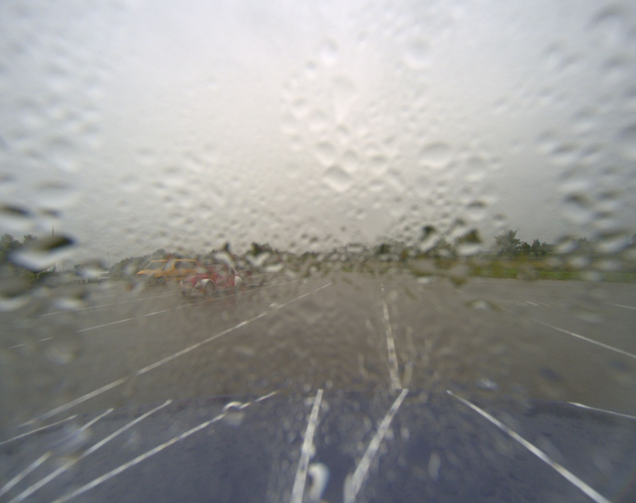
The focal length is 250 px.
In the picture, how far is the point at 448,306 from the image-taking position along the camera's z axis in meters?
8.79

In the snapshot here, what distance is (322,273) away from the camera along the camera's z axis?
99.7ft

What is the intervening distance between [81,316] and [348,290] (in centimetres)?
1127

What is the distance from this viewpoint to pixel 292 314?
795cm

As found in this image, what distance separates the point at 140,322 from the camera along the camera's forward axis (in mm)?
7385

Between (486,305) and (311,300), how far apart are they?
21.5ft

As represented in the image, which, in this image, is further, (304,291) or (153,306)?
(304,291)

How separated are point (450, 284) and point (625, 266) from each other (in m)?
9.29

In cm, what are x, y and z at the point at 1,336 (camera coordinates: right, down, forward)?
(-780, 210, 622)

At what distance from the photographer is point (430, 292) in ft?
40.8

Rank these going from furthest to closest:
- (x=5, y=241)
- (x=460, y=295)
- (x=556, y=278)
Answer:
(x=5, y=241) → (x=556, y=278) → (x=460, y=295)

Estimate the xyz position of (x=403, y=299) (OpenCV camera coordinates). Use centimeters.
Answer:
(357, 202, 1032)

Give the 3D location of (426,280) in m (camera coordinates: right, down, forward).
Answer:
(7.76, 2.11, 17.80)

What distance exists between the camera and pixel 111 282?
53.2 metres

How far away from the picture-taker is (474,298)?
10.3m

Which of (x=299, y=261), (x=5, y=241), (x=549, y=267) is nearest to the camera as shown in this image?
(x=549, y=267)

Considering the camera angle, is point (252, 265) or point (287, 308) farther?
point (252, 265)

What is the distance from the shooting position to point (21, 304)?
1168 centimetres

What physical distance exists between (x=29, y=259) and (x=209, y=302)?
29009mm

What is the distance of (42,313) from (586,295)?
21145mm

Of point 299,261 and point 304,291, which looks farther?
point 299,261

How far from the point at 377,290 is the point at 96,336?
1121 cm

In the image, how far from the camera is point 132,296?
14.0 metres
